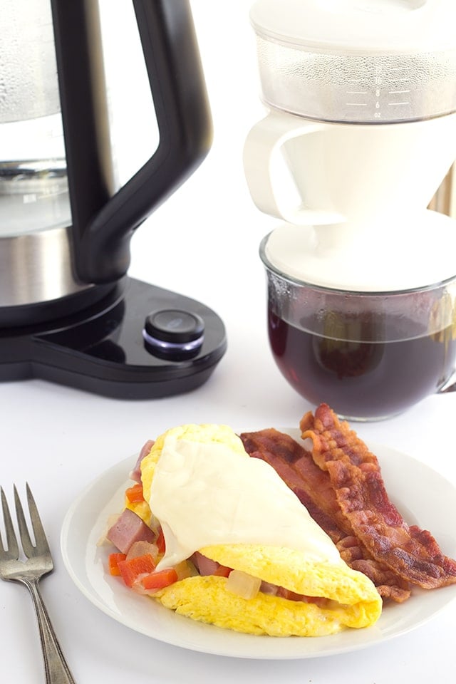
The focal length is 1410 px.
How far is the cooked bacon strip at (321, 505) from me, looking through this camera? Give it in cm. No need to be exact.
approx. 72 cm
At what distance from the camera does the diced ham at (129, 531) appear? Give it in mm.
approx. 693 mm
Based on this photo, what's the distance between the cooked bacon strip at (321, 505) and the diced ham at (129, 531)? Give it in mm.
approx. 101 mm
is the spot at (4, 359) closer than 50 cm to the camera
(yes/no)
no
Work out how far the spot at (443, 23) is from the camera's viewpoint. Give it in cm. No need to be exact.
approx. 72 cm
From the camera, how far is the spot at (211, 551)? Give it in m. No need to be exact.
approx. 0.66 m
